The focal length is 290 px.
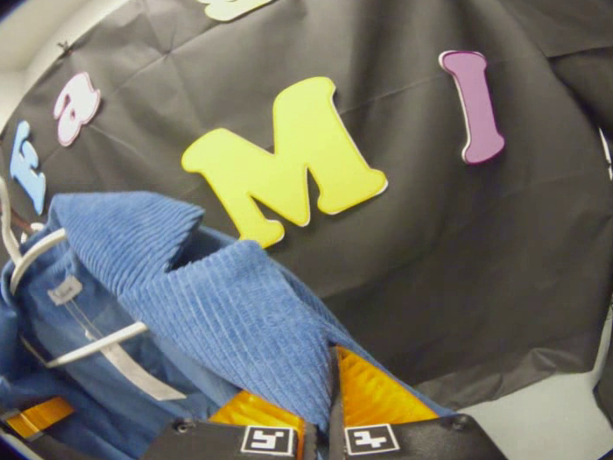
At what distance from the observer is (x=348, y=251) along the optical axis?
1.936ft

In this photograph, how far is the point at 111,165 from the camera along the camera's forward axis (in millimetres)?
588

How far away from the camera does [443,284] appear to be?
2.089ft

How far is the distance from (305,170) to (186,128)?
28.1cm

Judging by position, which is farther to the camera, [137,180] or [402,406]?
[137,180]

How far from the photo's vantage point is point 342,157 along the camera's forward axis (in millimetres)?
536

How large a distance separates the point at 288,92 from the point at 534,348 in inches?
46.92

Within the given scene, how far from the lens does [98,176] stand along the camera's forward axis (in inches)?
23.38

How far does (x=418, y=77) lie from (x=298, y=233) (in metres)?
0.452

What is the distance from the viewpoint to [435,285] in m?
0.636

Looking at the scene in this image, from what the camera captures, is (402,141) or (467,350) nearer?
(402,141)

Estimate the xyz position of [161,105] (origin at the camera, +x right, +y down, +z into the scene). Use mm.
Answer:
(-328, -334, 547)

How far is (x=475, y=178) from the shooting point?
549mm

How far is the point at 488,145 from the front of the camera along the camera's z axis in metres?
0.521

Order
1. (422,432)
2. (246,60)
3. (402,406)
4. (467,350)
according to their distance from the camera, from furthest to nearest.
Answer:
(467,350) > (246,60) > (402,406) > (422,432)

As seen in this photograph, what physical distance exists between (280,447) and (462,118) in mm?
652

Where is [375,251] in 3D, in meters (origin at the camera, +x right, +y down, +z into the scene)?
(0.144, 0.047, 0.588)

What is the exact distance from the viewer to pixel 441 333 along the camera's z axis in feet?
2.301

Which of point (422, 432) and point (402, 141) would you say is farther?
point (402, 141)

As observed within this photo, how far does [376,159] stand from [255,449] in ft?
1.819

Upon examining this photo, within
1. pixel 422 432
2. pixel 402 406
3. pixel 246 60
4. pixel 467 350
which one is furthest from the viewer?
pixel 467 350

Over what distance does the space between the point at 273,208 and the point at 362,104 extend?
29.7 cm

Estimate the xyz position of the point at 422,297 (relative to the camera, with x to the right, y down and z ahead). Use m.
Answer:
(0.285, 0.180, 0.646)
